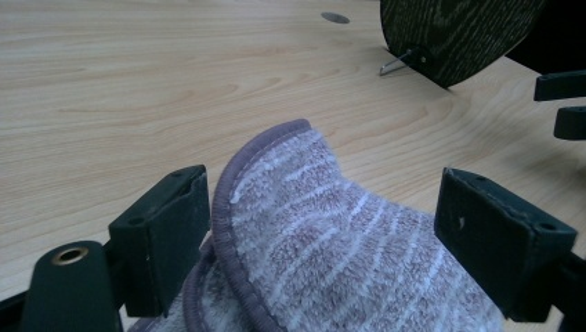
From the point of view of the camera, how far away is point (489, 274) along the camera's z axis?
7.4 cm

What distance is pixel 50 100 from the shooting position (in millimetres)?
223

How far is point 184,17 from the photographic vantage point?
0.376m

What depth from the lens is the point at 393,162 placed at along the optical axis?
0.249 metres

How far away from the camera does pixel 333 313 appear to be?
135 mm

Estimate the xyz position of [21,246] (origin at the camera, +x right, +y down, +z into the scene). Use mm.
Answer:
(-133, 39, 146)

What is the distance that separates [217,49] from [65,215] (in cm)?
23.7

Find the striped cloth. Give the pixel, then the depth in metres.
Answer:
[346, 242], 0.171 metres

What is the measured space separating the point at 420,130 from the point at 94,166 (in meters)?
0.274

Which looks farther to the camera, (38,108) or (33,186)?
(38,108)

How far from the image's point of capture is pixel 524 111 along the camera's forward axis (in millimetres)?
376

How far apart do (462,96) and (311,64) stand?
0.192m

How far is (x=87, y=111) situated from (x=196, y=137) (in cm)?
8.3

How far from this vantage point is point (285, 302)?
0.433 feet

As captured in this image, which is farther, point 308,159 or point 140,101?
point 140,101

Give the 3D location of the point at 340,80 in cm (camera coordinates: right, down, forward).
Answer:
(5.3, -9.6, 33.6)

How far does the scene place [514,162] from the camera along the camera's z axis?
28.5 cm

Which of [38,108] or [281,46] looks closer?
[38,108]
